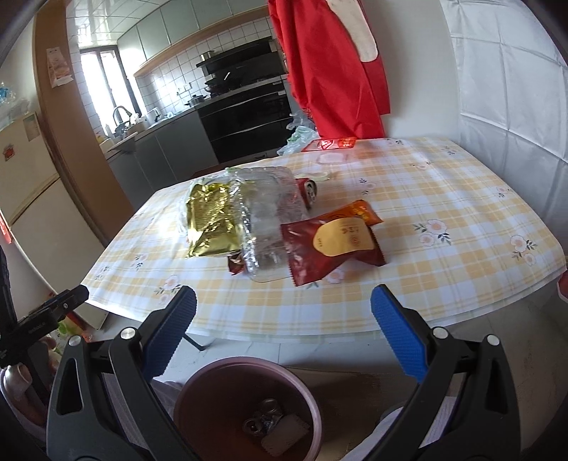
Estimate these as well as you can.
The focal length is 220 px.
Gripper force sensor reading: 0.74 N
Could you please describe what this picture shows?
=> Two black gripper fingers reach towards a table with a checked, floral cloth and some shiny packets, with kitchen cabinets and a hanging red cloth behind.
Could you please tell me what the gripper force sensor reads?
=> 0.74 N
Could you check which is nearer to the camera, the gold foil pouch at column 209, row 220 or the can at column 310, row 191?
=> The gold foil pouch.
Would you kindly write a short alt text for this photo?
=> A robot gripper faces a table with several shiny packets on it in a kitchen.
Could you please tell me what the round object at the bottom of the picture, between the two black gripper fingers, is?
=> A round, open container
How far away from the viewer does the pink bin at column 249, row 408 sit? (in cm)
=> 40.7 cm.
